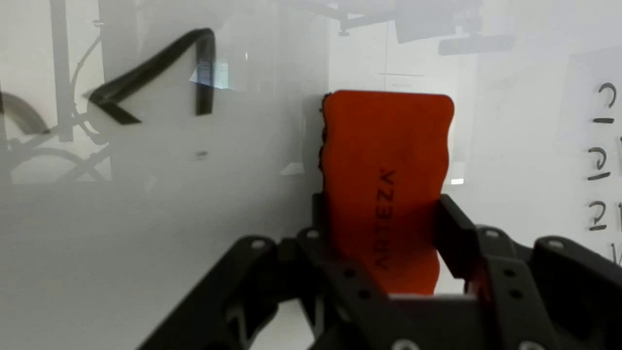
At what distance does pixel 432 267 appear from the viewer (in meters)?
0.158

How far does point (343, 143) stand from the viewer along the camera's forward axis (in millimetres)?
145

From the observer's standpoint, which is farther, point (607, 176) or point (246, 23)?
point (607, 176)

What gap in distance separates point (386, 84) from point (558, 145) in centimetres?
13.0

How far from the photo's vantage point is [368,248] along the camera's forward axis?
15.5cm

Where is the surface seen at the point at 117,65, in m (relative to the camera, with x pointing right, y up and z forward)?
(-0.075, 0.042, 0.137)

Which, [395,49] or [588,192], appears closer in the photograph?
[395,49]

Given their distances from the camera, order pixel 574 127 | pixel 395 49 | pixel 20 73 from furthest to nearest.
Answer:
pixel 574 127, pixel 395 49, pixel 20 73

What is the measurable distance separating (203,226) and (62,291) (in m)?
0.061

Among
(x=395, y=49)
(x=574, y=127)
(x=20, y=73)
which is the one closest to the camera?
(x=20, y=73)

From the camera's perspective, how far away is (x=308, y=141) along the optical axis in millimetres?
169

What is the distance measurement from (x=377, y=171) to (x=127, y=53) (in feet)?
0.356

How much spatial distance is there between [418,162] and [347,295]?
0.078 metres

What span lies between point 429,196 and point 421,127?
0.097ft

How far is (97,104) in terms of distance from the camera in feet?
0.451

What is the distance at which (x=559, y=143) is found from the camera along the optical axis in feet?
0.738

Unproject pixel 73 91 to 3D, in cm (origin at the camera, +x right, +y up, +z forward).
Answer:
(-9.0, 3.2, 13.4)

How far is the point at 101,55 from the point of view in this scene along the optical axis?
13.5 centimetres

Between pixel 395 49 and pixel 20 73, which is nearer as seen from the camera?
pixel 20 73

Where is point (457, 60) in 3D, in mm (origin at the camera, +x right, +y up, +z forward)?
(76, 61, 190)

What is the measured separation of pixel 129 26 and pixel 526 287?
15.7 centimetres

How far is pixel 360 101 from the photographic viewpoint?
0.469 ft

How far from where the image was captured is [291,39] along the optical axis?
15.7cm
